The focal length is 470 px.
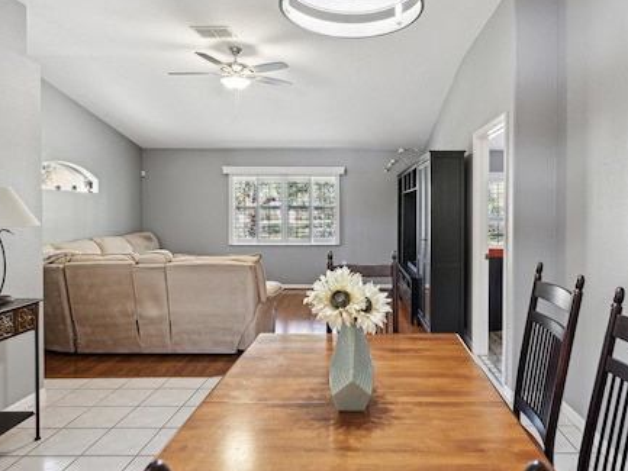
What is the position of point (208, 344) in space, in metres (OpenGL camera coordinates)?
(-0.96, -1.01, -4.62)

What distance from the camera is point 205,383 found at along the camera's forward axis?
3.88 meters

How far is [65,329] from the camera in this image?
4.76 metres

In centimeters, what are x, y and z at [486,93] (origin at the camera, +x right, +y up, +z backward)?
(140, 115, -365)

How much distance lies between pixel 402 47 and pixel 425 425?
3.91 metres

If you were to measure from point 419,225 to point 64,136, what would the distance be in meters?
4.65

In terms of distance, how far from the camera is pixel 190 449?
3.90 ft

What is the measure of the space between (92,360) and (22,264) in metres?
1.49

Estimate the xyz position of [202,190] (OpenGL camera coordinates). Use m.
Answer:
(-1.96, 0.82, -8.74)

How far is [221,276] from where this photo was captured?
447 cm

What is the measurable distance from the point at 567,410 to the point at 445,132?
372cm

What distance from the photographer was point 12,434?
318 cm

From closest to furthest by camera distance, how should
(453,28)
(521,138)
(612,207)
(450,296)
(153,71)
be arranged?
(612,207) < (521,138) < (453,28) < (450,296) < (153,71)

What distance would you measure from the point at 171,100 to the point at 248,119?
1.11 meters

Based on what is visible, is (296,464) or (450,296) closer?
(296,464)

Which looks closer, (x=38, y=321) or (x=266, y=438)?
(x=266, y=438)

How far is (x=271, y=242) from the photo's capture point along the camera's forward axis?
28.6 ft

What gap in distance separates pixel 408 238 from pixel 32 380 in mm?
4623

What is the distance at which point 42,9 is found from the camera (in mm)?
3761

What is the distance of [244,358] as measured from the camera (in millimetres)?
1889

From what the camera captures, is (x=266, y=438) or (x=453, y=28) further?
(x=453, y=28)

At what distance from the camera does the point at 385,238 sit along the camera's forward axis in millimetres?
8484

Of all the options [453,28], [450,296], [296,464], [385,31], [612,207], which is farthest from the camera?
[450,296]
